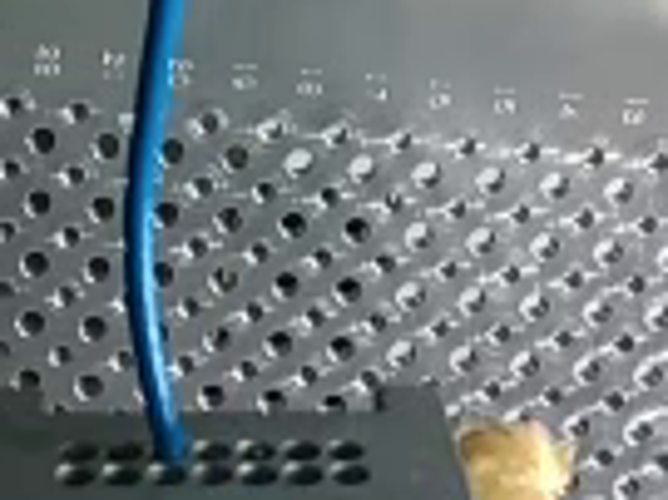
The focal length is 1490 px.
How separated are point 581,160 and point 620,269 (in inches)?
1.52

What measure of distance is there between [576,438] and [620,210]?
78 mm

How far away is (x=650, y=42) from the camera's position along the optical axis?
1.510 feet

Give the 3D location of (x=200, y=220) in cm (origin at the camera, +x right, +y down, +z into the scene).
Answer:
(-4.2, -0.9, 46.3)

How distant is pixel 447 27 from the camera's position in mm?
453

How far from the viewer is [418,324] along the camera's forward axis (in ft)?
1.58

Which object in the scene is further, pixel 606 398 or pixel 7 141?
pixel 606 398

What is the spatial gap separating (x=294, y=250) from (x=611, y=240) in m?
0.10

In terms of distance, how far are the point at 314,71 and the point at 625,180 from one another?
0.10 m

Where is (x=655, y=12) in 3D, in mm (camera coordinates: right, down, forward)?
(96, -71, 458)

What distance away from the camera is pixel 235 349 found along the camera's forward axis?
0.48m

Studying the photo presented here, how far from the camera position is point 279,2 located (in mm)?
445

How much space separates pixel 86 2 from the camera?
43.9 cm

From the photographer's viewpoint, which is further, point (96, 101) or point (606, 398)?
point (606, 398)

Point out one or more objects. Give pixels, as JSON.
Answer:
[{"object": "blue cable", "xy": [145, 195]}]

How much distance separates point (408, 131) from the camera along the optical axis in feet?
1.51

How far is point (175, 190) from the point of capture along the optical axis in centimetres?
45.9
